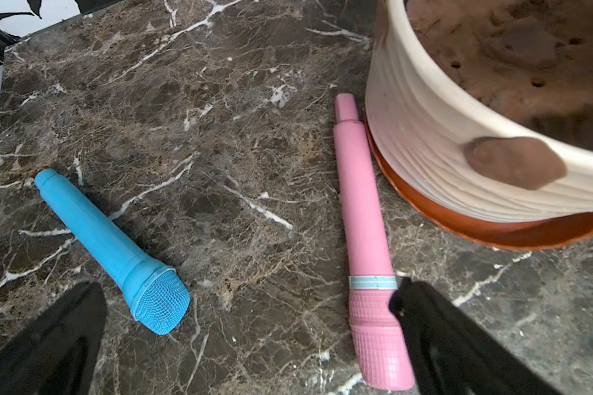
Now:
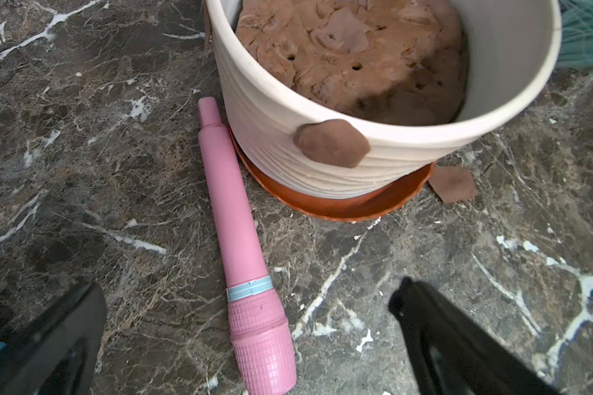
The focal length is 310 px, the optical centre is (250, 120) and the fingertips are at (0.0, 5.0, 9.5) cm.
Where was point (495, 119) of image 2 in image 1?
out of view
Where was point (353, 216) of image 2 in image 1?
[497, 243]
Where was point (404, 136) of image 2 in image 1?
out of view
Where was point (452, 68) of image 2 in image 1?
out of view
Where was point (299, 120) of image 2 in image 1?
[479, 131]
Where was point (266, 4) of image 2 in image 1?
[431, 8]
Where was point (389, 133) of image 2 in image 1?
out of view
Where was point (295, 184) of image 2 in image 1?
[437, 194]
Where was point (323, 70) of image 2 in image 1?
[495, 82]
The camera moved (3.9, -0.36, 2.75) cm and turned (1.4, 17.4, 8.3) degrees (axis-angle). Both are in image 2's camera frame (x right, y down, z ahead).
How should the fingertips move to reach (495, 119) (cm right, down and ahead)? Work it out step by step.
Same point in image 1: out of view, so can't triangulate
Depth by eye ≈ 14.4 cm
Right of the camera = (x − centre x) × depth / focal length = (495 − 250) × 14.4 / 310 = 11.4 cm
Down from the camera = (y − centre y) × depth / focal length = (119 − 120) × 14.4 / 310 = 0.0 cm
Offset = (right, down, depth) − fingertips = (11.4, 0.0, 14.4) − (0.0, 5.0, 9.5) = (11.4, -5.0, 4.9) cm
Between the fingers? no
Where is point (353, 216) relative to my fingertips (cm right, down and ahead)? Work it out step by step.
Same point in image 1: (497, 243)
Lens distortion: small
Without the rotation = (497, 243) rotated by (-1.4, -17.4, -8.3) degrees = (384, 205)
Parallax in x = 384 − 353 = 31 px
Pixels from centre = 384 − 250 = 134 px
Depth = (focal length × move right − pixels from centre × move ahead) / parallax = (310 × 3.9 − 134 × 2.75) / 31 = (1209 − 368.5) / 31 = 840.5 / 31 = 27.1 cm
Right of the camera ≈ 9.1 cm
Down from the camera ≈ 8.0 cm
Offset = (right, down, depth) − fingertips = (9.1, 8.0, 27.1) − (0.0, 5.0, 9.5) = (9.1, 3.0, 17.6) cm
Between the fingers? no
